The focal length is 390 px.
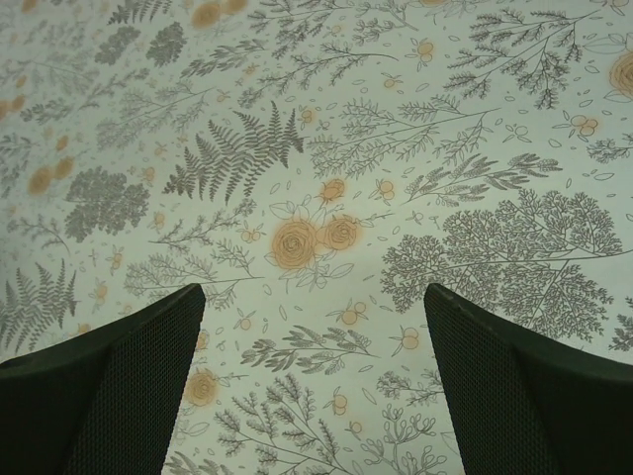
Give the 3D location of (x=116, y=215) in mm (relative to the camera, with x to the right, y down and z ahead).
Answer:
(-213, -28, 411)

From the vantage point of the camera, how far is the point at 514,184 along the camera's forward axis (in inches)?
10.85

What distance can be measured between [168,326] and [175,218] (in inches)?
11.26

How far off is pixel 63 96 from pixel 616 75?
600 mm

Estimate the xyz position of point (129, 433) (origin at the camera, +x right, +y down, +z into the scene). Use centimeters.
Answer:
(-4.4, 4.5, 9.1)

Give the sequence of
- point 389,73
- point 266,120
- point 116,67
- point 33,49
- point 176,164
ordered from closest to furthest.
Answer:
point 389,73, point 266,120, point 176,164, point 116,67, point 33,49

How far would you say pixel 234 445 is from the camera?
0.972 feet

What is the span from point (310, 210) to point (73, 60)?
439 mm

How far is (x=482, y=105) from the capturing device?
0.300 metres

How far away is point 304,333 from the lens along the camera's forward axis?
0.301 m

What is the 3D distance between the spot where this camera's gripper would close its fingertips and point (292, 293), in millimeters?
168

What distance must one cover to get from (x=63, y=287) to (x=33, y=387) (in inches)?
16.36

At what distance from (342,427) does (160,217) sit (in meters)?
0.260

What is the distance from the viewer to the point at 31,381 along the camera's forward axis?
0.061 m

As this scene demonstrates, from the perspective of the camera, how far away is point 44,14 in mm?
589

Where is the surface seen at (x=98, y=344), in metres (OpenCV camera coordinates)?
(-0.049, 0.023, 0.087)

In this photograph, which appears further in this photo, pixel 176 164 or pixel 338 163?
pixel 176 164

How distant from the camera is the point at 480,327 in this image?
0.325ft

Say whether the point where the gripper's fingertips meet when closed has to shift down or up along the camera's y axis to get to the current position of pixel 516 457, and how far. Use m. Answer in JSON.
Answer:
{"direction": "down", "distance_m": 0.026}

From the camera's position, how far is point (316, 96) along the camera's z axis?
360 mm

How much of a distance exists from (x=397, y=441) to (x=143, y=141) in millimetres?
386

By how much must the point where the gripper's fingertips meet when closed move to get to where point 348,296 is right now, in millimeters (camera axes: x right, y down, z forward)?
(26, 22, 148)

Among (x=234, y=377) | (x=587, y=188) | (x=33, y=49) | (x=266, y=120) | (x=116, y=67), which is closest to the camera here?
(x=587, y=188)

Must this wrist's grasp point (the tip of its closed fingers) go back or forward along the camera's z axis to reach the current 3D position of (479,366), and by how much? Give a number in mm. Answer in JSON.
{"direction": "back", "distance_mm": 50}

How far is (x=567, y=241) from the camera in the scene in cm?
25.4

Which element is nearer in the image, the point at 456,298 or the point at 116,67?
the point at 456,298

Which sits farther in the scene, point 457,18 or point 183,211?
point 183,211
